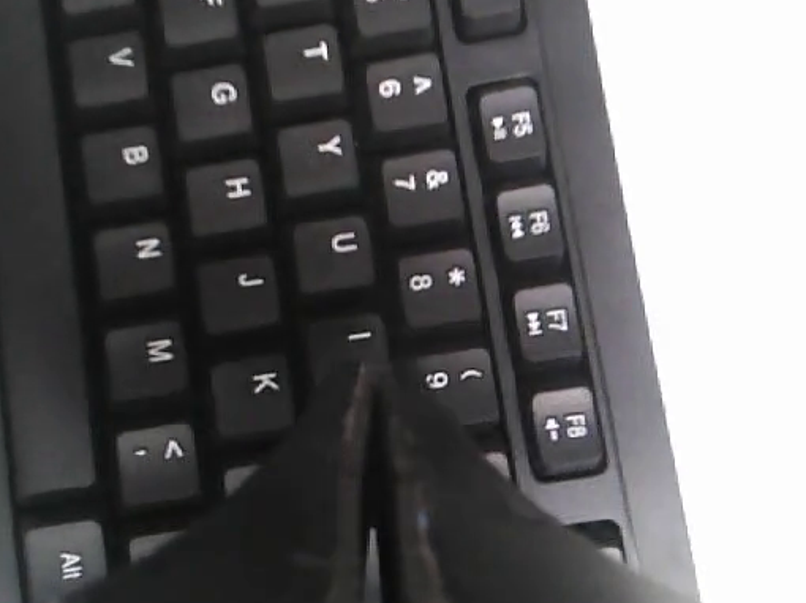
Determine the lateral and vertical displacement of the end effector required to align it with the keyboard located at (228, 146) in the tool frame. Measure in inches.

1.1 in to the left, then 1.5 in up

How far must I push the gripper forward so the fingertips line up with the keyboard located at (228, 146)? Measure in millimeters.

about 48 mm

